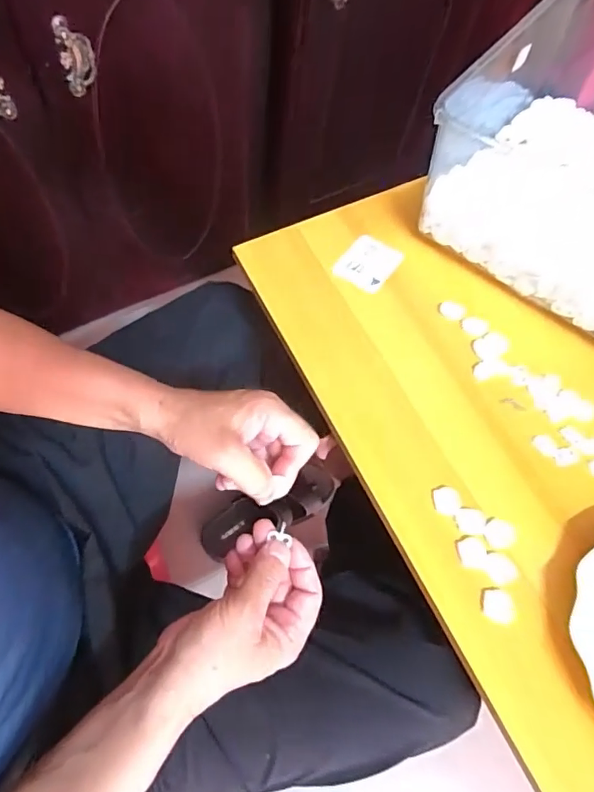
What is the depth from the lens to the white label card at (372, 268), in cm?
50.7
